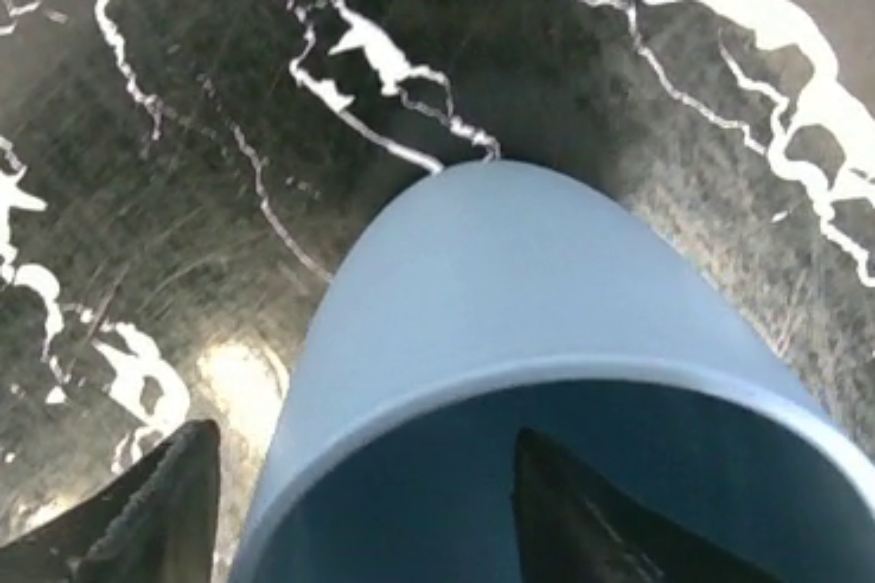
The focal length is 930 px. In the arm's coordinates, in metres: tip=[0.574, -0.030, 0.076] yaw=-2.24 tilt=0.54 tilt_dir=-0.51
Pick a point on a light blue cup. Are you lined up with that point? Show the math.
Light blue cup: at (553, 297)
Where the gripper would land: (389, 327)
Error right in the image ≈ 0.026 m
Error up in the image ≈ 0.036 m
Image right, in the arm's axes = (cos(yaw), sin(yaw)) = (cos(-2.24), sin(-2.24)) = (-0.620, -0.784)
Image up, in the arm's axes = (-sin(yaw), cos(yaw)) = (0.784, -0.620)
Move = error right * image right + error up * image up = 0.026 * (-0.620, -0.784) + 0.036 * (0.784, -0.620) = (0.012, -0.043) m
Target = tip + move = (0.574, -0.030) + (0.012, -0.043) = (0.586, -0.073) m
Length of the move = sqrt(0.012^2 + (-0.043)^2) = 0.045 m
Lined up (within 0.02 m)? 0.045 >= 0.02, so no
